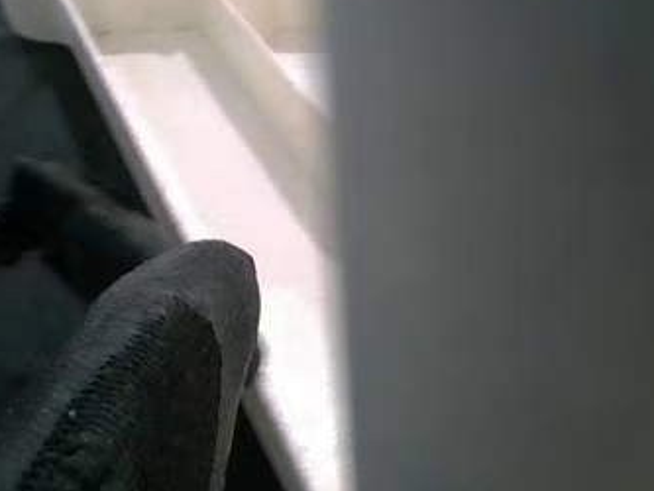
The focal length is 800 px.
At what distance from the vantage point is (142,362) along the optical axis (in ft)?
0.24

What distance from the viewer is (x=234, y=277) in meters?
0.09

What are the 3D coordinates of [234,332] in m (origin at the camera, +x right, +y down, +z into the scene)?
(-0.010, 0.009, 0.087)

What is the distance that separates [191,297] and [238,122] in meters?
0.22

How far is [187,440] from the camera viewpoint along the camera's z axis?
76 millimetres

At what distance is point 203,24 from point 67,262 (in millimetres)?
176

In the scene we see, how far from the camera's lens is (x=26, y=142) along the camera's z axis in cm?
31.3

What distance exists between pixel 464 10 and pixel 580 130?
1.0 centimetres

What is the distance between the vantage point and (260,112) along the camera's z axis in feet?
0.96

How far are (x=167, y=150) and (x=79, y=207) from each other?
89mm

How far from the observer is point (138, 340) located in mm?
75

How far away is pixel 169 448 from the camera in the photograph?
73 millimetres

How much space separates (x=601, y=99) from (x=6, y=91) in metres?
0.34

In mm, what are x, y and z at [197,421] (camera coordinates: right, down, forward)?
(-12, 16, 78)

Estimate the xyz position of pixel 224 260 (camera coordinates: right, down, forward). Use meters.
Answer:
(-0.012, 0.002, 0.095)

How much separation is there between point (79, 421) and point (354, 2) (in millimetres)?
41

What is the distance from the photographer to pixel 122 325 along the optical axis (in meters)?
0.08

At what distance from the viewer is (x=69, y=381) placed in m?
0.07
